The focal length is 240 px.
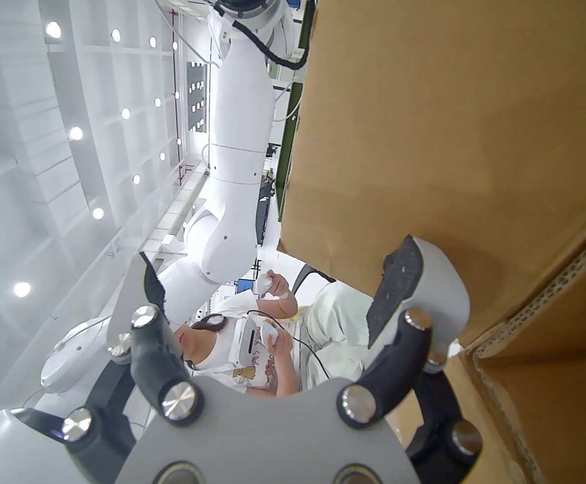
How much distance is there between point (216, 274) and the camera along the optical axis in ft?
1.21

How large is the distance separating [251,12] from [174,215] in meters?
6.59

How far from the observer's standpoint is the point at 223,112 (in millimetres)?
275

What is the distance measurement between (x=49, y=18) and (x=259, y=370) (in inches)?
220.02

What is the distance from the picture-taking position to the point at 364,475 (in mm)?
47

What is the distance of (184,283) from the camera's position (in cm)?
36.4

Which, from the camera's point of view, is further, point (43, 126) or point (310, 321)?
point (43, 126)

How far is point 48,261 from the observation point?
139.90 inches

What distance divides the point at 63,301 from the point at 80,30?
4548mm

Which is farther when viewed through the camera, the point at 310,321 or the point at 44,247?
the point at 44,247

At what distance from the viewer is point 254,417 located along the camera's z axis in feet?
0.18

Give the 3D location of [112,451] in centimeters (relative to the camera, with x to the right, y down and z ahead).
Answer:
(-4.4, 5.2, 5.1)

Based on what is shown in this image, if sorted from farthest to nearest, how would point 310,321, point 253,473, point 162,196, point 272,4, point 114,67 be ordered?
point 162,196
point 114,67
point 310,321
point 272,4
point 253,473

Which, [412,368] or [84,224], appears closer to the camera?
[412,368]

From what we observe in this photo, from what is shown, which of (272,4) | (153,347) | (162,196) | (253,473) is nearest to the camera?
(253,473)

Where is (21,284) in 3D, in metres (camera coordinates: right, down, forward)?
(-4.155, 0.656, 3.107)

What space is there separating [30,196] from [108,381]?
5247 millimetres

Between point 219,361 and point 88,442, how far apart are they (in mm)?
892

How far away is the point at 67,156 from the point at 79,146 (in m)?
0.35

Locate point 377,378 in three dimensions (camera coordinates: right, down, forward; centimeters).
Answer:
(2.2, 3.6, 6.3)

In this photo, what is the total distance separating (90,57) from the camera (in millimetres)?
3528

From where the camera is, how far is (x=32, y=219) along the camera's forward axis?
3.31 m

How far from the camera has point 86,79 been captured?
3563mm
